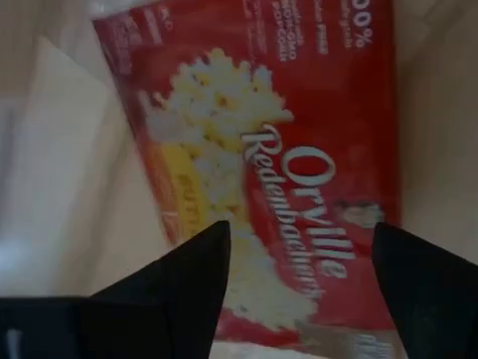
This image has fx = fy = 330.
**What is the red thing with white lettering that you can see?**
A packet of Orville Redenbacher's popcorn

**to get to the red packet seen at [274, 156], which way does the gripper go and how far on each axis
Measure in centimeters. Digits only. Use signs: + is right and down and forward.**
-1.1, -2.1, +2.5

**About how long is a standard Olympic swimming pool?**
An Olympic swimming pool is 50 metres long.

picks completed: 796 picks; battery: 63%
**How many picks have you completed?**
796 picks

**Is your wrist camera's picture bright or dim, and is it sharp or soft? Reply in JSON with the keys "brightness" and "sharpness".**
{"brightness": "dim", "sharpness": "soft"}

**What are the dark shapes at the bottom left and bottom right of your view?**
Your gripper's fingers

